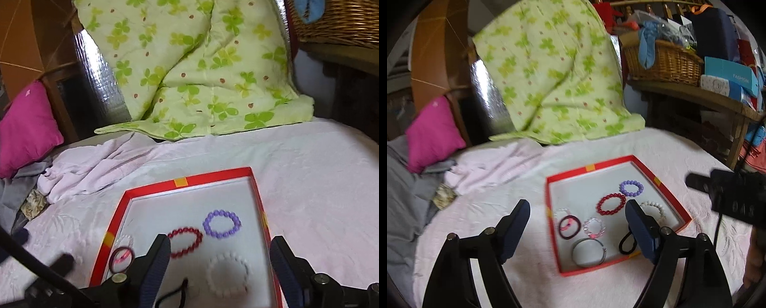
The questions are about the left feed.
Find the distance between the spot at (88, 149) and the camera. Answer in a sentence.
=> From the look of it, the spot at (88, 149) is 26.2 inches from the camera.
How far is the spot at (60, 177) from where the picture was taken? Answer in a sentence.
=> The range from the camera to the spot at (60, 177) is 24.2 inches.
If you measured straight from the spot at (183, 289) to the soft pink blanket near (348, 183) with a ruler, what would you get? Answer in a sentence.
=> The Euclidean distance from the spot at (183, 289) to the soft pink blanket near (348, 183) measures 13.7 inches.
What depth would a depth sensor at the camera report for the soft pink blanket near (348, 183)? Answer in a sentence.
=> The estimated depth of the soft pink blanket near (348, 183) from the camera is 11.8 inches.
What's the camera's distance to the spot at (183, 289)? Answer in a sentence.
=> In this image, the depth of the spot at (183, 289) is roughly 8.9 inches.
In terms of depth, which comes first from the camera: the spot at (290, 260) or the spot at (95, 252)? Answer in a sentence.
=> Of the spot at (95, 252) and the spot at (290, 260), the one nearer the lens is the spot at (290, 260).
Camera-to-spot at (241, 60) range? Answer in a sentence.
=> From the look of it, the spot at (241, 60) is 29.2 inches from the camera.
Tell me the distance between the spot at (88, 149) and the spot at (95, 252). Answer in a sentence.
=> distance from the spot at (88, 149) to the spot at (95, 252) is roughly 16.7 inches
